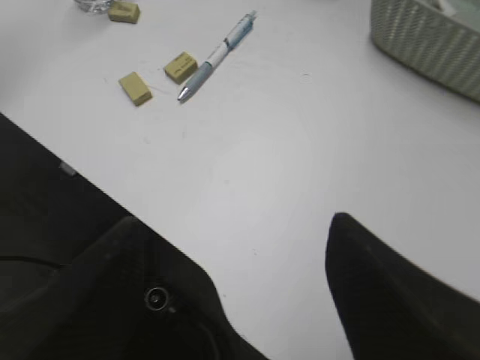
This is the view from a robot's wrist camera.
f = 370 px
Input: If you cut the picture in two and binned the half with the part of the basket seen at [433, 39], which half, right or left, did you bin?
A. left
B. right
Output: B
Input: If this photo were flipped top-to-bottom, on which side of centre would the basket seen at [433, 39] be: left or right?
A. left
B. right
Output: B
